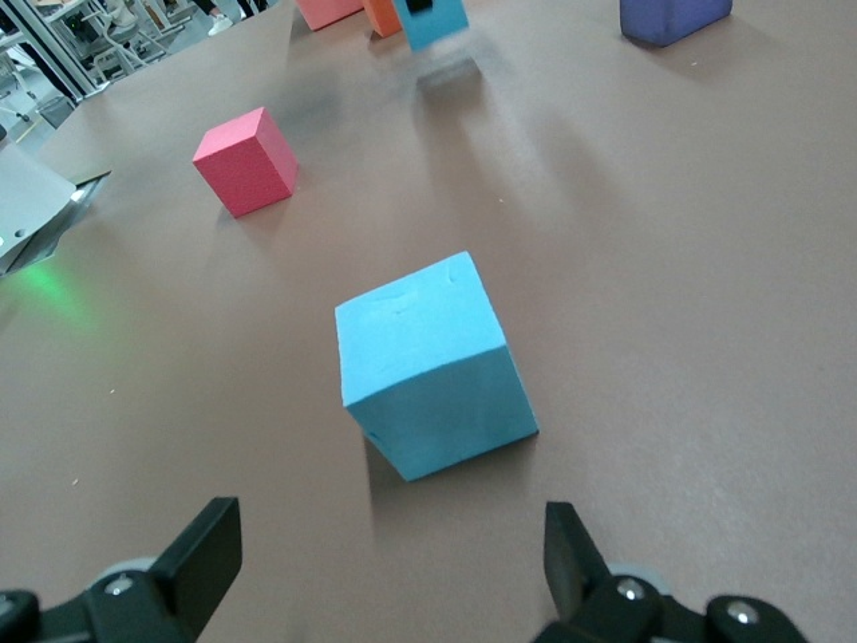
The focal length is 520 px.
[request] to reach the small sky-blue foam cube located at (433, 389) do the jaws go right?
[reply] yep
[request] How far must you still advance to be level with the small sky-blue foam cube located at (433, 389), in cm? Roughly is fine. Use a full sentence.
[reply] Only counting the approach direction, the small sky-blue foam cube located at (433, 389) is forward of the fingertip plane by 3 cm.
